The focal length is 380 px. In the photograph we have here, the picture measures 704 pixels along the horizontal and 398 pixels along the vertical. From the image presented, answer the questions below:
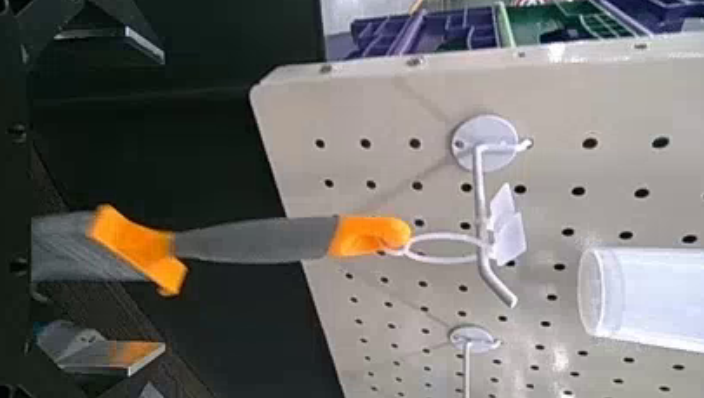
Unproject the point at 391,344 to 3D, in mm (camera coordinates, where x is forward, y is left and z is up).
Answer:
(337, -36, -132)

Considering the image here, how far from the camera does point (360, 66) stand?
0.681 feet

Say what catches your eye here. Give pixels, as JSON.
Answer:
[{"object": "brush", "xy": [239, 244]}]

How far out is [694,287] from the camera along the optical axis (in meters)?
0.11

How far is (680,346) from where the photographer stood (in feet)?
0.38

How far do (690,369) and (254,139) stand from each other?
1.119ft

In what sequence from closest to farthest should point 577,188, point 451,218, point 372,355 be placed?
1. point 577,188
2. point 451,218
3. point 372,355

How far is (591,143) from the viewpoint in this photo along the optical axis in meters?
0.19

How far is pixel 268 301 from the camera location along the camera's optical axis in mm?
381

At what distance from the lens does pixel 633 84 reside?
0.550ft

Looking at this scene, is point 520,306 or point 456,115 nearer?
point 456,115

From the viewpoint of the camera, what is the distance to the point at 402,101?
0.659ft

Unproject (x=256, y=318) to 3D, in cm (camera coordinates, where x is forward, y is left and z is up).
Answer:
(41.0, 10.5, -13.2)

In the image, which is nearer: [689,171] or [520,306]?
[689,171]

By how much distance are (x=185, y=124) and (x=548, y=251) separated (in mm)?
263

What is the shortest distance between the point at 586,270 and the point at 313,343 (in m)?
0.34

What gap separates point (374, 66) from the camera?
205 mm

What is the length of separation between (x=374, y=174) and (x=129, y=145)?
8.33 inches
